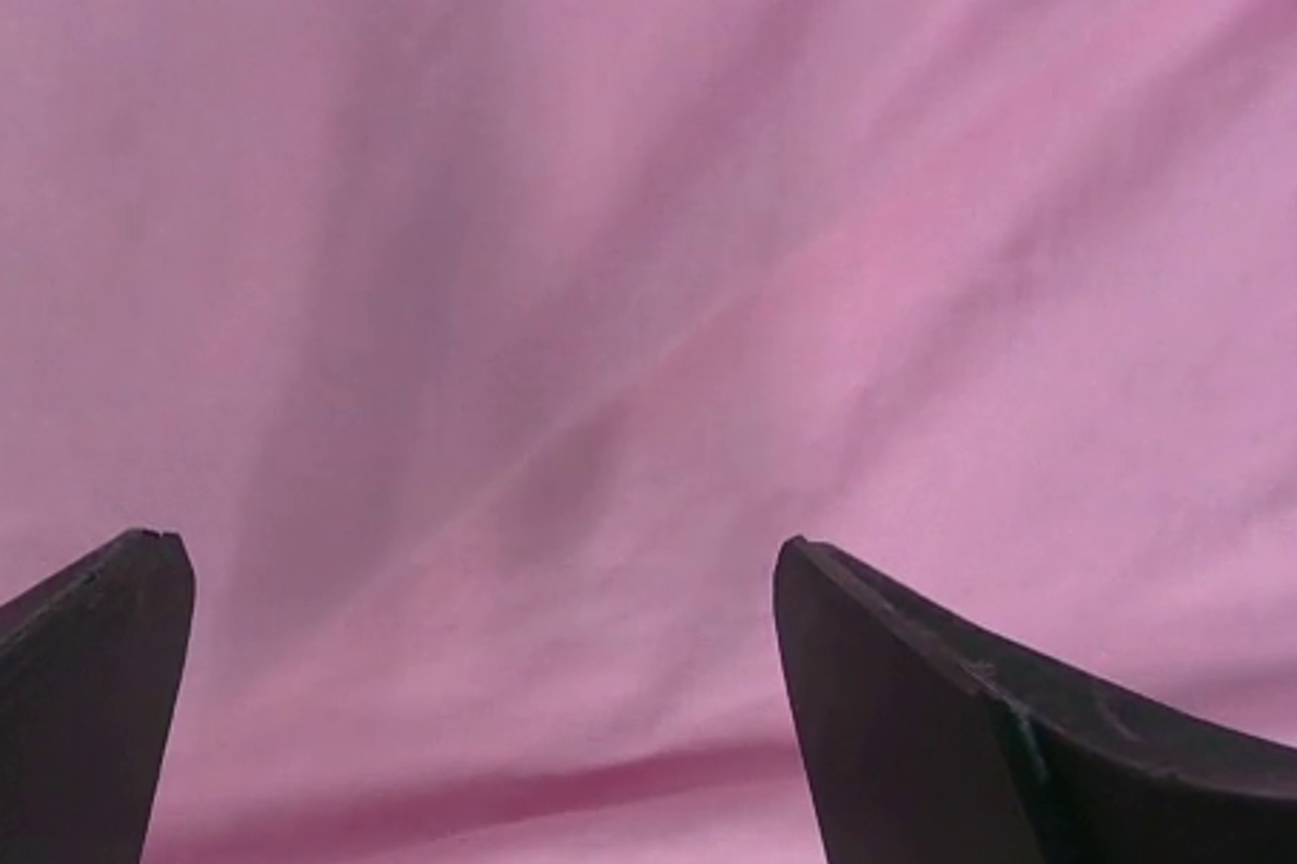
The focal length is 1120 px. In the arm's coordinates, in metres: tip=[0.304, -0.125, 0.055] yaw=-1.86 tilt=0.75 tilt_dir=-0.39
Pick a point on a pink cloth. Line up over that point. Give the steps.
Pink cloth: pixel (488, 186)
Where the gripper would land: (462, 510)
Offset right in the picture ≈ 0.005 m
Offset up in the picture ≈ 0.055 m
Picture right, in the arm's axes = (cos(yaw), sin(yaw)) = (cos(-1.86), sin(-1.86)) = (-0.285, -0.958)
Picture up, in the arm's axes = (-sin(yaw), cos(yaw)) = (0.958, -0.285)
Move = offset right * picture right + offset up * picture up = 0.005 * (-0.285, -0.958) + 0.055 * (0.958, -0.285) = (0.051, -0.020) m
Goal = tip + move = (0.304, -0.125) + (0.051, -0.020) = (0.355, -0.145) m
Length of the move = sqrt(0.051^2 + (-0.020)^2) = 0.055 m
Lined up already (within 0.02 m)? 0.055 >= 0.02, so no
